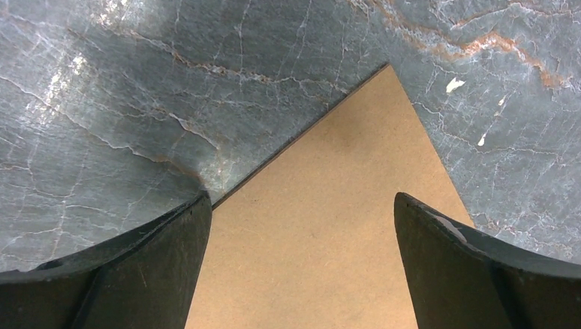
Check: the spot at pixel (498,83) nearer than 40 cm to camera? Yes.
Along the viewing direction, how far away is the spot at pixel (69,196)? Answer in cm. 13.3
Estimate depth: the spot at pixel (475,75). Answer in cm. 15.9
